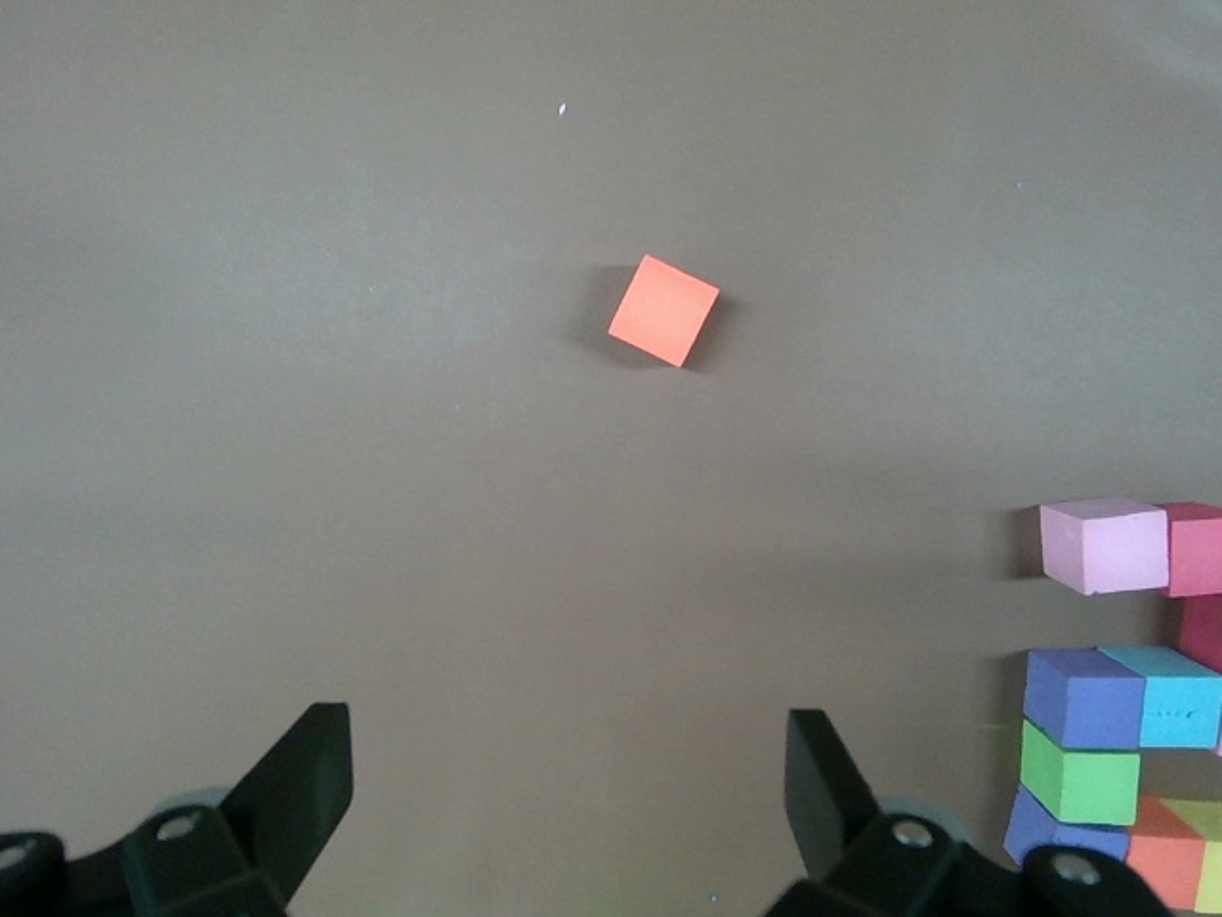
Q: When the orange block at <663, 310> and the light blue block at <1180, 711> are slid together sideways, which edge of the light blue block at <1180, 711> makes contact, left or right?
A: left
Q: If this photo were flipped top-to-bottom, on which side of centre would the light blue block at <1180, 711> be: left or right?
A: right
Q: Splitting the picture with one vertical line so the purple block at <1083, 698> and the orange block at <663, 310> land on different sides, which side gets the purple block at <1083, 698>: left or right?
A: right
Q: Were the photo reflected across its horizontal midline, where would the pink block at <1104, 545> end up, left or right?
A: right
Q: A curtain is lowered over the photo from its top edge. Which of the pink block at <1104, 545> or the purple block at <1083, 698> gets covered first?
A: the pink block
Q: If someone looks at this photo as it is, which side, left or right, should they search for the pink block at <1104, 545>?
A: right
